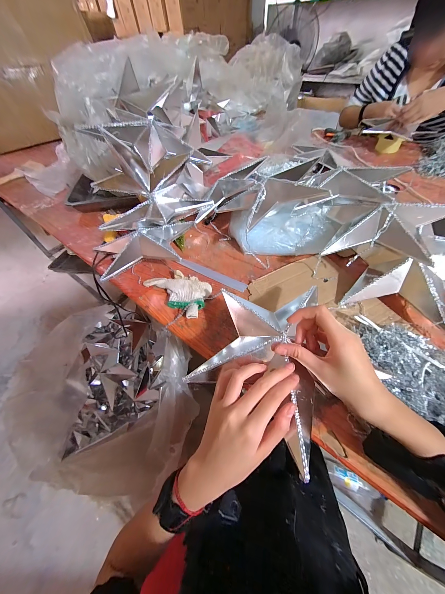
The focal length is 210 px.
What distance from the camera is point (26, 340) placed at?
1.209m

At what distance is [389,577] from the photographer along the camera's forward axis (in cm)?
69.7

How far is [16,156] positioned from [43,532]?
5.149 ft

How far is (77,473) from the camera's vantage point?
0.599 metres

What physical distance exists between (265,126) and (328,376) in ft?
3.684

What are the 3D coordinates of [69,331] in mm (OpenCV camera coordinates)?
(-516, 117, 708)

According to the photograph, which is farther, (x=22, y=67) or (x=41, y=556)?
(x=22, y=67)

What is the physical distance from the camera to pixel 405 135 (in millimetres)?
809

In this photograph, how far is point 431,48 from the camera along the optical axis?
2.759 ft

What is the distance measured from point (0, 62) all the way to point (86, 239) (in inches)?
46.16

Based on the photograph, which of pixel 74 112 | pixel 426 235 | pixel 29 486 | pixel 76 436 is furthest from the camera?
pixel 29 486

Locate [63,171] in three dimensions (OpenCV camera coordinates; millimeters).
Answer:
(-600, -473, 792)

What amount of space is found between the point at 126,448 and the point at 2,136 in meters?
1.517

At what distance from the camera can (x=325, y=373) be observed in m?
0.224

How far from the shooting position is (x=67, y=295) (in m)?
1.380

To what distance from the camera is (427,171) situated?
2.470ft

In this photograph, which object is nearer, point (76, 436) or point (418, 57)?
point (76, 436)

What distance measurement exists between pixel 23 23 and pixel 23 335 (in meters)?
1.443

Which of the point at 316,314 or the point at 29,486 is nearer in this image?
the point at 316,314

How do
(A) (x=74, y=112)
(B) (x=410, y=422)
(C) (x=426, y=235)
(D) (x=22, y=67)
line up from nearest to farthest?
(B) (x=410, y=422) < (C) (x=426, y=235) < (A) (x=74, y=112) < (D) (x=22, y=67)

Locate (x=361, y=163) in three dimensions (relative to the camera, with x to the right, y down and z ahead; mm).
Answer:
(544, -523, 820)

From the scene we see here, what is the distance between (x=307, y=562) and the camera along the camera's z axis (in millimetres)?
308

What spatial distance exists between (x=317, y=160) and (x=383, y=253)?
257 mm
